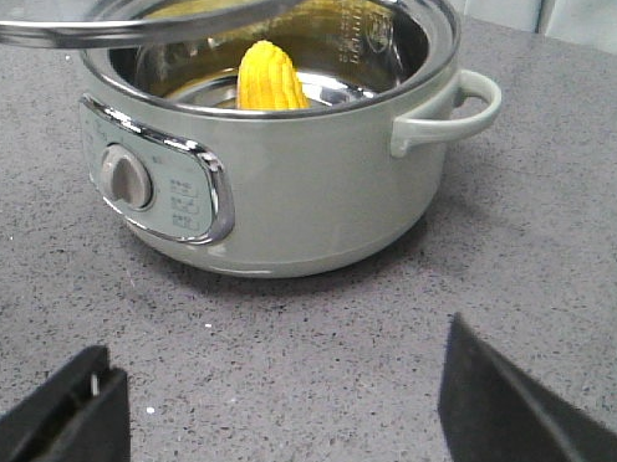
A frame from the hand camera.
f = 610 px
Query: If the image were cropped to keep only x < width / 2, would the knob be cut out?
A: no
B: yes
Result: A
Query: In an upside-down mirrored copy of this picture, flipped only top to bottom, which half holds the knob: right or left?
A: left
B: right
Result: A
